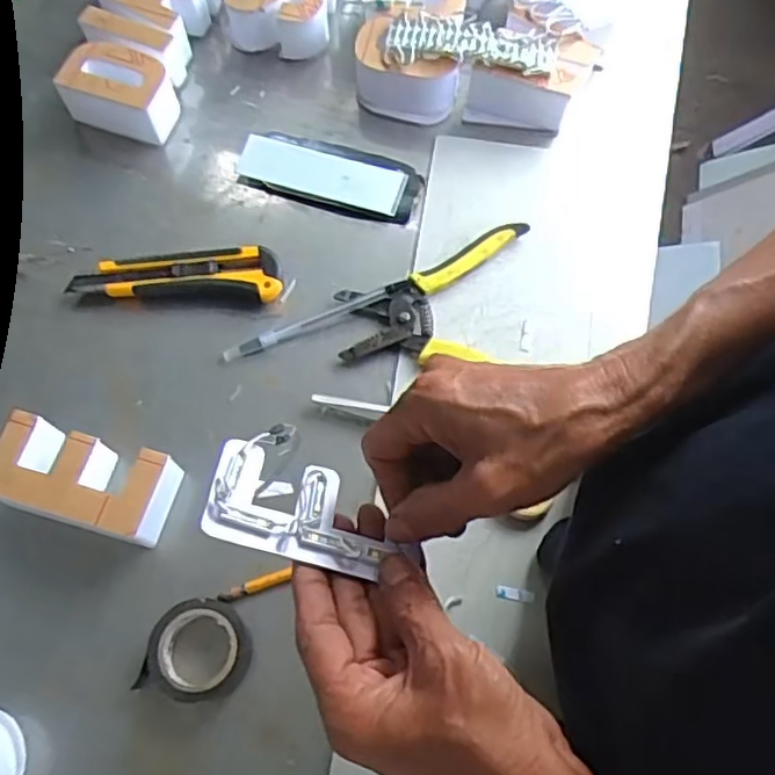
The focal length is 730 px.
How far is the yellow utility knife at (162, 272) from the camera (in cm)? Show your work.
Edge pixels: (67, 284), (285, 284)
Actual span parallel to the image plane ≈ 16.5 cm
Span in pixels = 285 - 67 = 218 px
Depth = focal length · actual span / span in pixels = 730 · 16.5 / 218 = 55.3 cm
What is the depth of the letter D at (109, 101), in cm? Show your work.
Edge pixels: (56, 74), (180, 116)
Actual span parallel to the image plane ≈ 10.8 cm
Span in pixels = √((180 - 56)² + (116 - 74)²) = 131 px
Depth = focal length · actual span / span in pixels = 730 · 10.8 / 131 = 60.2 cm
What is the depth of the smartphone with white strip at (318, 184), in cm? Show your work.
Edge pixels: (239, 155), (417, 200)
Actual span parallel to the image plane ≈ 14.8 cm
Span in pixels = √((417 - 239)² + (200 - 155)²) = 184 px
Depth = focal length · actual span / span in pixels = 730 · 14.8 / 184 = 58.7 cm
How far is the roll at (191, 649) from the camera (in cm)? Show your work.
Edge pixels: (145, 650), (252, 649)
Actual span parallel to the image plane ≈ 6.6 cm
Span in pixels = √((252 - 145)² + (650 - 649)²) = 107 px
Depth = focal length · actual span / span in pixels = 730 · 6.6 / 107 = 45.0 cm
